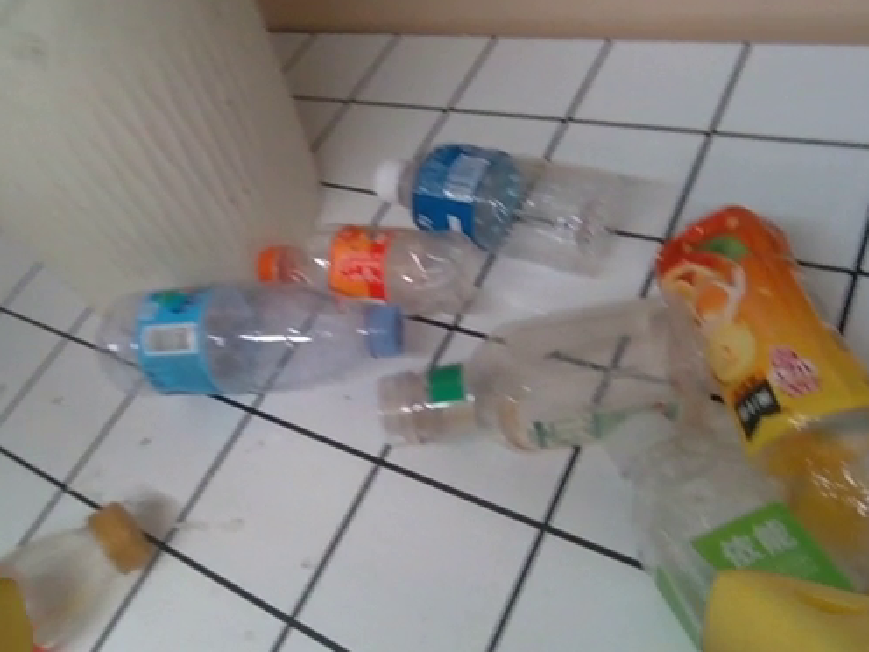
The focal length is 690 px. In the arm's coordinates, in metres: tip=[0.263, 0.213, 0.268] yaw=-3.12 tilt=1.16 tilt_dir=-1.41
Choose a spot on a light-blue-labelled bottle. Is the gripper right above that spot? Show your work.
Light-blue-labelled bottle: pixel (247, 333)
Going straight down, the gripper lands: below the picture
Error right in the picture ≈ -0.130 m
Error up in the picture ≈ 0.243 m
Picture right, in the arm's axes = (cos(yaw), sin(yaw)) = (cos(-3.12), sin(-3.12)) = (-1.000, -0.022)
Picture up, in the arm's axes = (-sin(yaw), cos(yaw)) = (0.022, -1.000)
Move = error right × picture right + error up × picture up = -0.130 × (-1.000, -0.022) + 0.243 × (0.022, -1.000) = (0.135, -0.240) m
New position = tip + move = (0.263, 0.213) + (0.135, -0.240) = (0.398, -0.027) m
Distance to move = √(0.135² + (-0.240)²) = 0.275 m
Lined up (within 0.02 m)? 0.275 ≥ 0.02, so no
